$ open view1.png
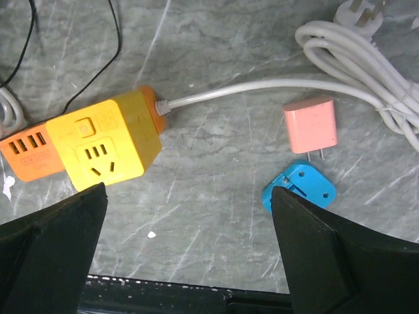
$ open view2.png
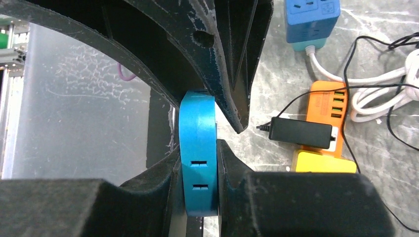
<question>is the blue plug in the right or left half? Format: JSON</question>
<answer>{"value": "right"}</answer>
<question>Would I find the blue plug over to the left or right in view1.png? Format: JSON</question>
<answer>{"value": "right"}</answer>
